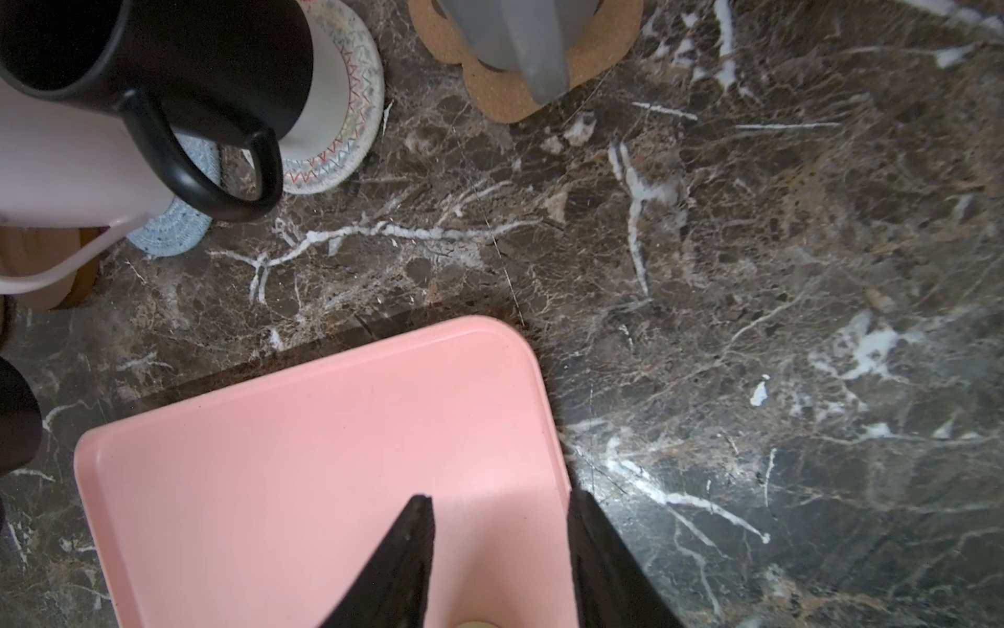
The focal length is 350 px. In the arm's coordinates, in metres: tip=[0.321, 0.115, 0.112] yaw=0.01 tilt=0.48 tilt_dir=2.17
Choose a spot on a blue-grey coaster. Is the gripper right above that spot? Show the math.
Blue-grey coaster: pixel (169, 236)
Where the gripper would land: (546, 404)
Gap right in the picture ≈ -0.263 m
Gap up in the picture ≈ 0.089 m
Picture right, in the arm's axes = (cos(yaw), sin(yaw)) = (cos(0.01), sin(0.01)) = (1.000, 0.010)
Picture up, in the arm's axes = (-sin(yaw), cos(yaw)) = (-0.010, 1.000)
Move = gap right · picture right + gap up · picture up = -0.263 · (1.000, 0.010) + 0.089 · (-0.010, 1.000) = (-0.264, 0.086) m
Goal = tip + move = (0.321, 0.115) + (-0.264, 0.086) = (0.057, 0.201) m
Distance to move = √((-0.264)² + 0.086²) = 0.278 m
Lined up (within 0.02 m)? 0.278 ≥ 0.02, so no
